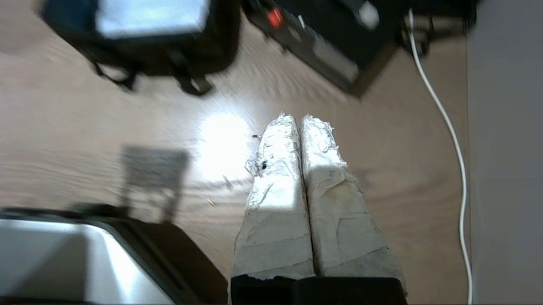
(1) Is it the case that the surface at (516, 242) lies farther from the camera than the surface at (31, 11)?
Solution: no
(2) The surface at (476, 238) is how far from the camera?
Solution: 63.6 cm or so.
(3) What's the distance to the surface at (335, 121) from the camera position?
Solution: About 66.9 cm.
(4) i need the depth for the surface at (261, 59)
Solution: Estimated at 68.3 cm.
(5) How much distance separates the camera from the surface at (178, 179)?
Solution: Looks like 65.0 cm.
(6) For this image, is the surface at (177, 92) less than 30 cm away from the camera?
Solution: no
